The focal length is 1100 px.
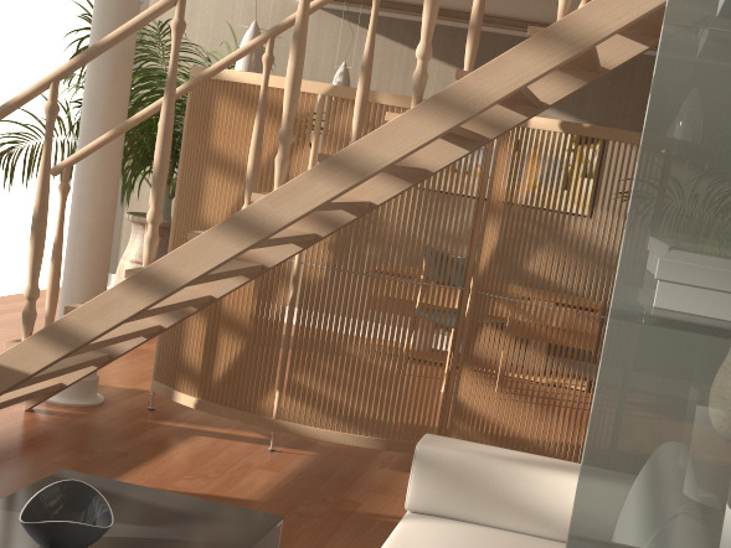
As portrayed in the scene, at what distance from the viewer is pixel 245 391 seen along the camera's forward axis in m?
4.99

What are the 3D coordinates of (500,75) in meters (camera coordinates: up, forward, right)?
(0.63, 3.51, 0.43)

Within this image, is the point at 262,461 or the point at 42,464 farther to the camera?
the point at 262,461

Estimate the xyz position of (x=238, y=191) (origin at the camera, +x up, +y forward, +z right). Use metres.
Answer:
(0.36, 4.97, -0.56)

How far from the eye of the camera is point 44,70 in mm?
7896

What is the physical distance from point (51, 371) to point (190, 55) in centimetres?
459

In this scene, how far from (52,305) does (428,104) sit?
2.23m

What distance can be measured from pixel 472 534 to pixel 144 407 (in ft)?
9.08

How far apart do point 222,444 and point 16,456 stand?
0.92 metres

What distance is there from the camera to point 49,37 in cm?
789

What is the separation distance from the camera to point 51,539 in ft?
8.68

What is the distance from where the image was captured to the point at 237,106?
4.97 meters

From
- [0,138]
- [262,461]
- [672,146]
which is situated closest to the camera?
[672,146]

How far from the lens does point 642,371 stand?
96 centimetres

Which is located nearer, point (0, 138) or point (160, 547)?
point (160, 547)

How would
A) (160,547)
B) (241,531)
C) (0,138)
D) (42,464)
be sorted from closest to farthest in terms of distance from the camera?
(160,547) < (241,531) < (42,464) < (0,138)

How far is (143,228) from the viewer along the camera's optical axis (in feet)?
24.2

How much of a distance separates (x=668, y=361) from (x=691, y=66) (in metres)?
0.26

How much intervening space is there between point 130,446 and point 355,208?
1419 millimetres

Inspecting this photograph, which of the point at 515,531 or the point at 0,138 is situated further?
the point at 0,138

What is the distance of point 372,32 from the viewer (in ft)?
15.0

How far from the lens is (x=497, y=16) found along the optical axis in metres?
7.86

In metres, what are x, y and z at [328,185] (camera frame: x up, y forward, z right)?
(0.29, 3.67, -0.12)
